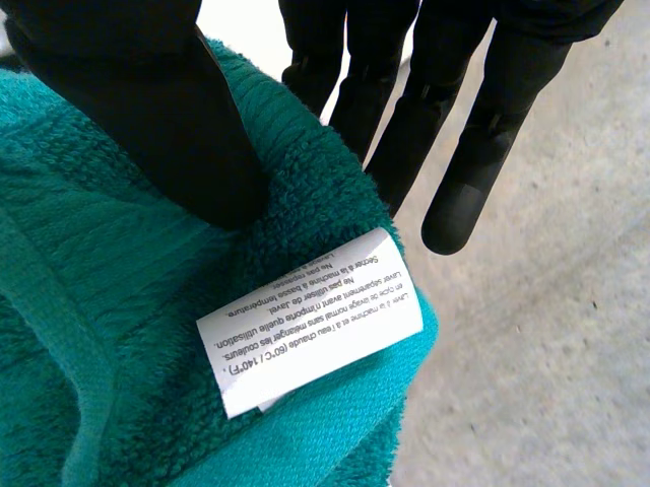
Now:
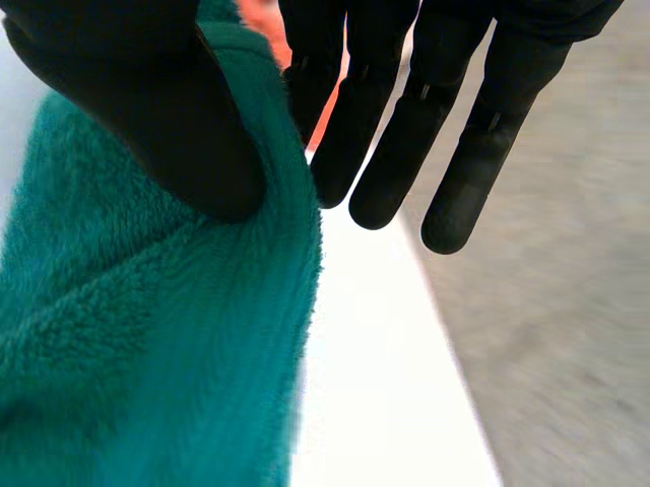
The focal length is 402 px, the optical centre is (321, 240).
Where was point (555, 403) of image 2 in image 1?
[430, 434]
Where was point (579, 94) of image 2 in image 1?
[419, 194]
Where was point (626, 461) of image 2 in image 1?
[477, 468]
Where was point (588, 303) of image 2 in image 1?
[443, 354]
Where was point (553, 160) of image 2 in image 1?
[408, 245]
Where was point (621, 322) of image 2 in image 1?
[464, 365]
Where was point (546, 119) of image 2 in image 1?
[400, 212]
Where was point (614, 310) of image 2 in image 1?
[459, 357]
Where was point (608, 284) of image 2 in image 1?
[453, 338]
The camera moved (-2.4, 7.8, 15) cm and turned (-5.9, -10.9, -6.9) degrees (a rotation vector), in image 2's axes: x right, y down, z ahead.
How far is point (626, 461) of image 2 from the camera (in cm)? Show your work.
Same point in image 1: (477, 468)
Lens distortion: small
Without the rotation = (477, 468) rotated by (5.9, 10.9, 6.9) degrees = (533, 455)
Parallax in x = 533 - 626 = -93 px
Pixels from centre = 533 - 321 = 212 px
Depth = (focal length * move right - pixels from centre * move ahead) / parallax = (402 * (-2.4) - 212 * 15) / (-93) = (-964.8 - 3180) / (-93) = -4144.8 / (-93) = 44.6 cm
